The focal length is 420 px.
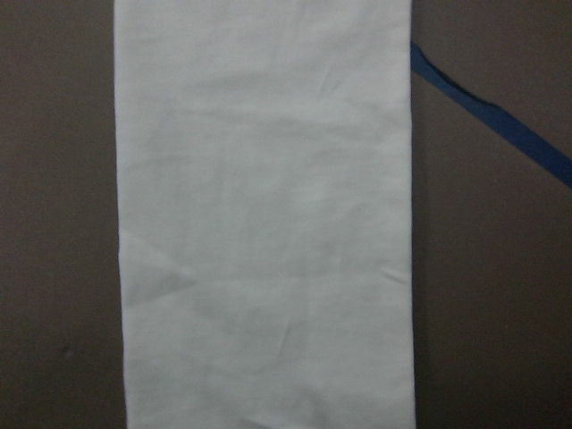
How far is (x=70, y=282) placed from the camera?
0.595 ft

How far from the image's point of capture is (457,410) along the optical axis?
171 mm

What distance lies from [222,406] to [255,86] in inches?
5.39

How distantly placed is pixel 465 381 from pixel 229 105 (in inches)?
6.04

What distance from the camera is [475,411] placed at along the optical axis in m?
0.171

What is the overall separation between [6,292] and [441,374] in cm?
19.0

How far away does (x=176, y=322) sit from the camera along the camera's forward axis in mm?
178

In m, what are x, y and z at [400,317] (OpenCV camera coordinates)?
(0.048, 0.042, 0.173)

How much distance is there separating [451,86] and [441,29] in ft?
0.084

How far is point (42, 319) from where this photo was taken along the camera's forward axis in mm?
181

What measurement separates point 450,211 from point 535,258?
4.0 cm

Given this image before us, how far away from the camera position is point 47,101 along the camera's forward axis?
0.186 metres

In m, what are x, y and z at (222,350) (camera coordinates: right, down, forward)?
(-0.027, 0.057, 0.176)

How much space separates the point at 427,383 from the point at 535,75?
0.138 meters

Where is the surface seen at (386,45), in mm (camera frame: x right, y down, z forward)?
(43, -74, 178)

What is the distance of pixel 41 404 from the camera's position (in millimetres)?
179

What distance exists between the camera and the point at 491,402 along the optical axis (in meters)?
0.171

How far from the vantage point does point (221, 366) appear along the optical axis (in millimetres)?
175
